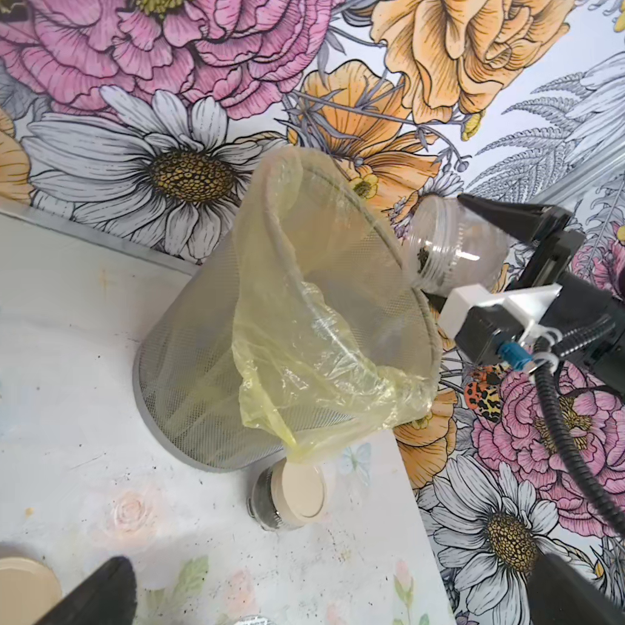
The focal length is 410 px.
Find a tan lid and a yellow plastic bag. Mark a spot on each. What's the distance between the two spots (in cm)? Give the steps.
Tan lid: at (5, 593), depth ≈ 30.2 cm
Yellow plastic bag: at (336, 342), depth ≈ 29.6 cm
Difference across the image ≈ 30.1 cm
Depth difference = 30.2 - 29.6 = 0.6 cm
Straight-line distance = √(difference across the image² + depth difference²) = √(30.1² + 0.6²) = 30.1 cm
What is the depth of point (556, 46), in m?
0.544
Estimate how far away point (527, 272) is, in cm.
33.5
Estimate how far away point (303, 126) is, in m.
0.521
